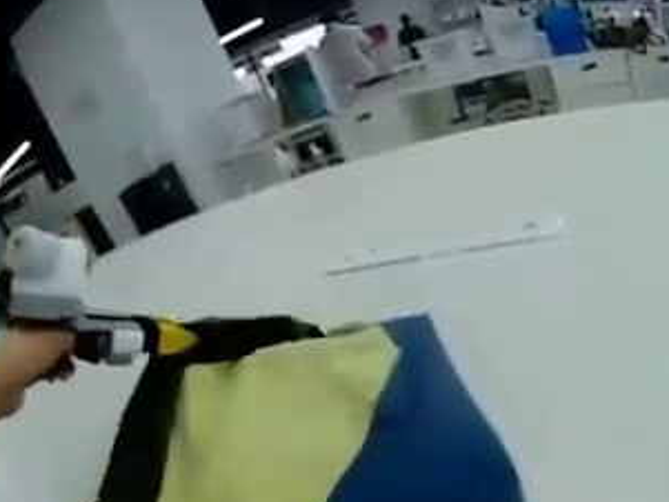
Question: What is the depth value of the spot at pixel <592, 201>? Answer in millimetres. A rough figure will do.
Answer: 519 millimetres or so.

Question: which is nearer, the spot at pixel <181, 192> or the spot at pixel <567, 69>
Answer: The spot at pixel <567, 69> sits closer.

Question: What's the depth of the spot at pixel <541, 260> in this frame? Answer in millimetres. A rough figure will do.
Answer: Somewhere near 444 millimetres.

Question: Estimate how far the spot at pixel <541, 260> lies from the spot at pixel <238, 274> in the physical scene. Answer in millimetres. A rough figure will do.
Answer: Around 476 millimetres, point to point.

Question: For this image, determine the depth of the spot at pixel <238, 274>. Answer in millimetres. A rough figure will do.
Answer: Close to 754 millimetres.

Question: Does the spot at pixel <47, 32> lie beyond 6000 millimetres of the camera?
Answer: No.

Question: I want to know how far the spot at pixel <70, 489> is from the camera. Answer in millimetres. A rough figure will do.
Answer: Roughly 405 millimetres from the viewpoint.

